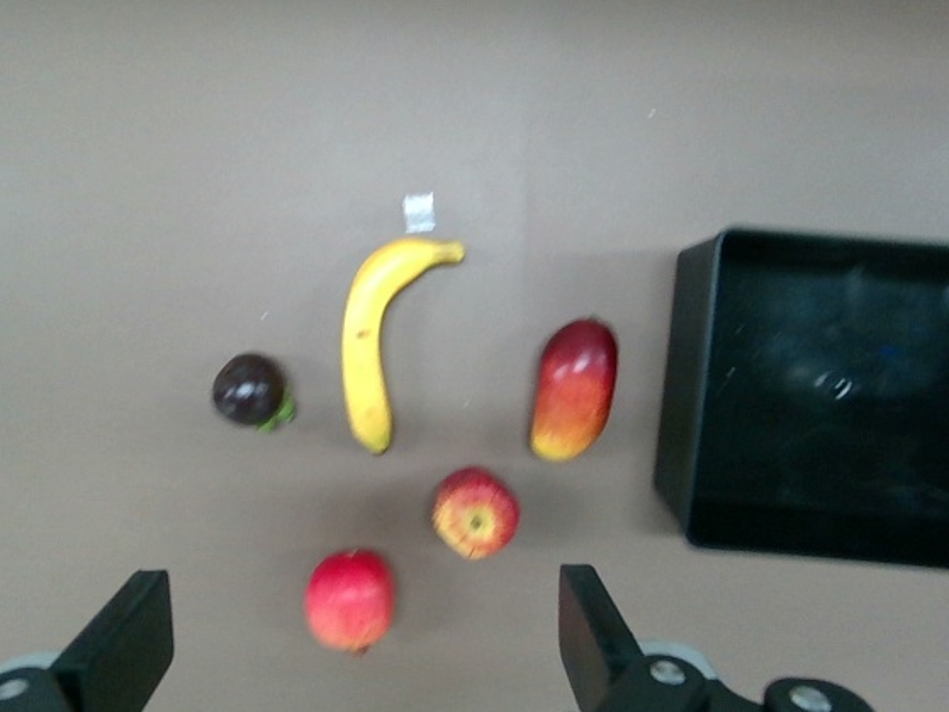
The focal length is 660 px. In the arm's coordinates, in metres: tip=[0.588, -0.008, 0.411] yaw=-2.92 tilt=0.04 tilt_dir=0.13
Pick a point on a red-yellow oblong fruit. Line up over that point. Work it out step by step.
Red-yellow oblong fruit: pixel (578, 369)
Spot straight below the gripper: (420, 363)
Gap right in the picture ~ 0.128 m
Gap up in the picture ~ 0.000 m
Picture right, in the arm's axes = (cos(yaw), sin(yaw)) = (cos(-2.92), sin(-2.92)) = (-0.976, -0.220)
Picture up, in the arm's axes = (-sin(yaw), cos(yaw)) = (0.220, -0.976)
Move = gap right * picture right + gap up * picture up = 0.128 * (-0.976, -0.220) + 0.000 * (0.220, -0.976) = (-0.125, -0.028) m
Goal = tip + move = (0.588, -0.008) + (-0.125, -0.028) = (0.463, -0.036) m
Distance to move = sqrt((-0.125)**2 + (-0.028)**2) = 0.128 m
Lined up before moving (within 0.02 m)? 0.128 >= 0.02, so no
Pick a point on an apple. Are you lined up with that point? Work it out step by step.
Apple: pixel (476, 512)
Spot straight below the gripper: (420, 363)
Gap right in the picture ~ 0.045 m
Gap up in the picture ~ -0.114 m
Picture right, in the arm's axes = (cos(yaw), sin(yaw)) = (cos(-2.92), sin(-2.92)) = (-0.976, -0.220)
Picture up, in the arm's axes = (-sin(yaw), cos(yaw)) = (0.220, -0.976)
Move = gap right * picture right + gap up * picture up = 0.045 * (-0.976, -0.220) + (-0.114) * (0.220, -0.976) = (-0.069, 0.101) m
Goal = tip + move = (0.588, -0.008) + (-0.069, 0.101) = (0.519, 0.093) m
Distance to move = sqrt((-0.069)**2 + 0.101**2) = 0.122 m
Lined up (within 0.02 m)? 0.122 >= 0.02, so no
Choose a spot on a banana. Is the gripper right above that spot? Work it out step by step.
Banana: pixel (399, 262)
Spot straight below the gripper: (420, 363)
Gap right in the picture ~ -0.014 m
Gap up in the picture ~ 0.088 m
Picture right, in the arm's axes = (cos(yaw), sin(yaw)) = (cos(-2.92), sin(-2.92)) = (-0.976, -0.220)
Picture up, in the arm's axes = (-sin(yaw), cos(yaw)) = (0.220, -0.976)
Move = gap right * picture right + gap up * picture up = -0.014 * (-0.976, -0.220) + 0.088 * (0.220, -0.976) = (0.033, -0.083) m
Goal = tip + move = (0.588, -0.008) + (0.033, -0.083) = (0.621, -0.091) m
Distance to move = sqrt(0.033**2 + (-0.083)**2) = 0.089 m
Lined up (within 0.02 m)? 0.089 >= 0.02, so no
